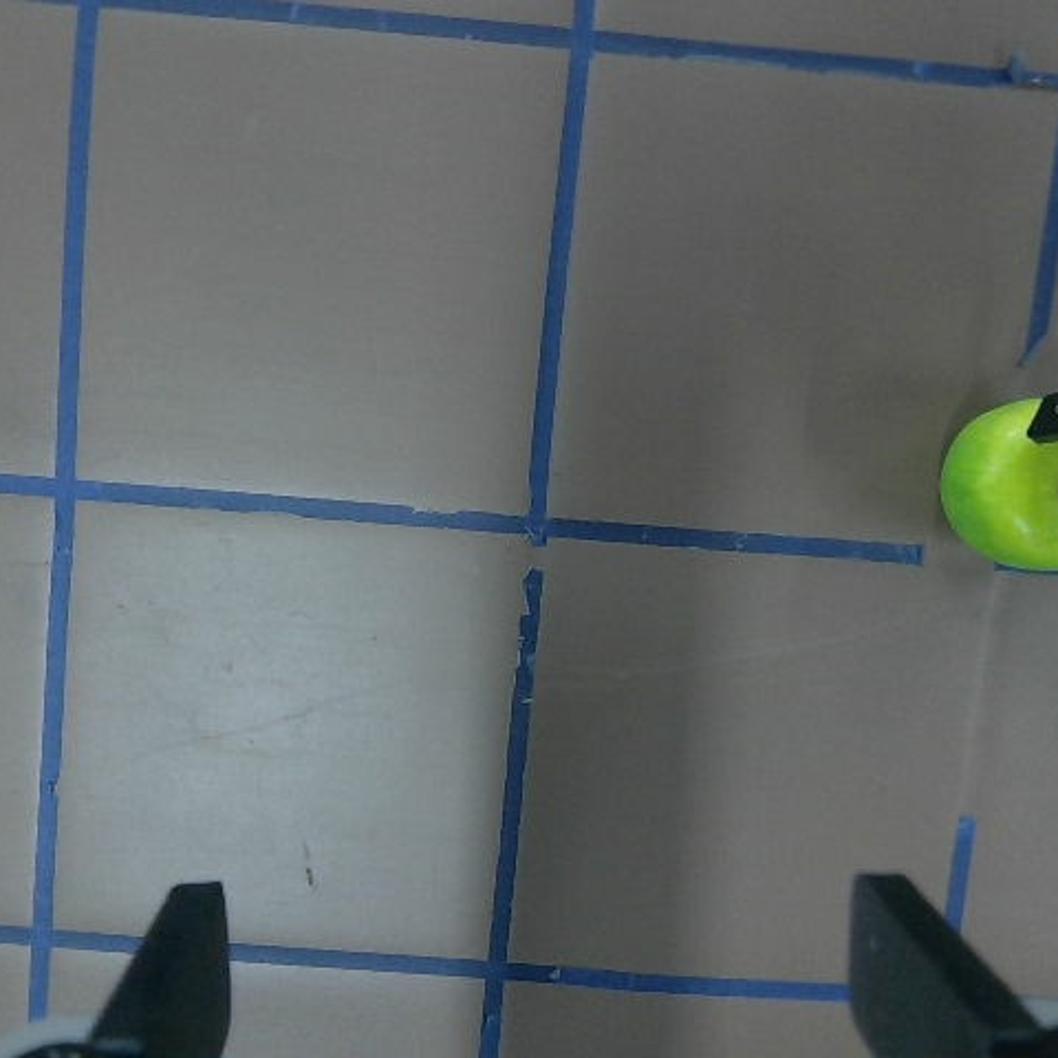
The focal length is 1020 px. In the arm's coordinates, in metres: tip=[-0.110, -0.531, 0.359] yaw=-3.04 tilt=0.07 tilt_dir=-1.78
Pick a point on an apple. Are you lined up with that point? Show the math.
Apple: pixel (1052, 505)
Spot straight below the gripper: (469, 609)
Gap right in the picture ≈ 0.260 m
Gap up in the picture ≈ 0.051 m
Picture right, in the arm's axes = (cos(yaw), sin(yaw)) = (cos(-3.04), sin(-3.04)) = (-0.995, -0.101)
Picture up, in the arm's axes = (-sin(yaw), cos(yaw)) = (0.101, -0.995)
Move = gap right · picture right + gap up · picture up = 0.260 · (-0.995, -0.101) + 0.051 · (0.101, -0.995) = (-0.254, -0.077) m
Goal = tip + move = (-0.110, -0.531) + (-0.254, -0.077) = (-0.364, -0.608) m
Distance to move = √((-0.254)² + (-0.077)²) = 0.265 m
Lined up (within 0.02 m)? 0.265 ≥ 0.02, so no
